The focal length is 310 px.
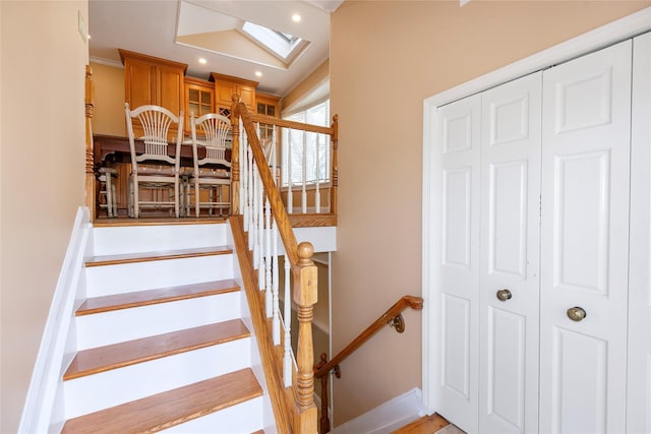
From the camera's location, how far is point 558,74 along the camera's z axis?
1.34 meters

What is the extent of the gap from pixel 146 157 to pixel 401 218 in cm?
255

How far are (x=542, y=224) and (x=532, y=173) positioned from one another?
9.4 inches

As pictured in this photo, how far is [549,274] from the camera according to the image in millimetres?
1388

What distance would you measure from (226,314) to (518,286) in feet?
5.11

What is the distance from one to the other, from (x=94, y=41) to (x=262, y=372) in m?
4.86

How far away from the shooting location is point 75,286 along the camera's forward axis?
4.77 ft

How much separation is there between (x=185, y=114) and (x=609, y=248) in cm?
515

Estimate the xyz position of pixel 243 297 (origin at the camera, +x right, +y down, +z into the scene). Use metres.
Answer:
(-0.47, 0.46, 1.76)

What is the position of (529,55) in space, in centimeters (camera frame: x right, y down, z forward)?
(93, -74, 140)

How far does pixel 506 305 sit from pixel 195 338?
5.18 feet

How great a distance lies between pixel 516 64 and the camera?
4.75 feet

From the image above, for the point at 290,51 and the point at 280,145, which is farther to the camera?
the point at 280,145

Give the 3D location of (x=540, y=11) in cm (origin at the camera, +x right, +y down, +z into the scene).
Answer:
(95, -91, 136)

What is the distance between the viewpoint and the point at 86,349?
1.45m

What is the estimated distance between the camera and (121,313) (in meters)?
1.50

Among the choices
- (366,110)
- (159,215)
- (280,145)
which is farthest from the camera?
(280,145)

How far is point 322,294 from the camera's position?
3791 millimetres

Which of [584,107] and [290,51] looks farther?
[290,51]

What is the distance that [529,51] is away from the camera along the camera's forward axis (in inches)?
55.2

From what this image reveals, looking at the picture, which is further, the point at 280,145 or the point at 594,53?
the point at 280,145

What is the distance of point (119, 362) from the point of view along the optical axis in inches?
52.1

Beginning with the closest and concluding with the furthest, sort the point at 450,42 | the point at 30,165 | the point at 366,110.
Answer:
the point at 30,165 → the point at 450,42 → the point at 366,110
